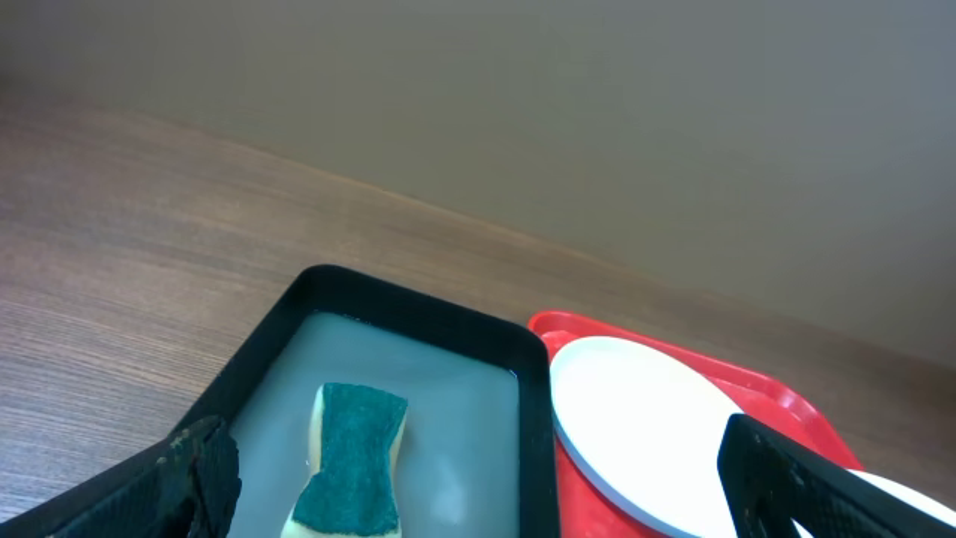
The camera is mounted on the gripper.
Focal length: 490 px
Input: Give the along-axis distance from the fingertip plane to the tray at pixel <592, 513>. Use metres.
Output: 0.130 m
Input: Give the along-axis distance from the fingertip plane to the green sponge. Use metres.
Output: 0.079 m
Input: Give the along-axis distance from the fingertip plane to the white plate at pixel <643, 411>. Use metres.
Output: 0.235 m
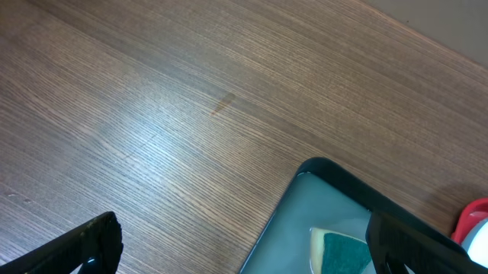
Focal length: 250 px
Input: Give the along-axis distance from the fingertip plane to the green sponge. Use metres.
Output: 0.086 m
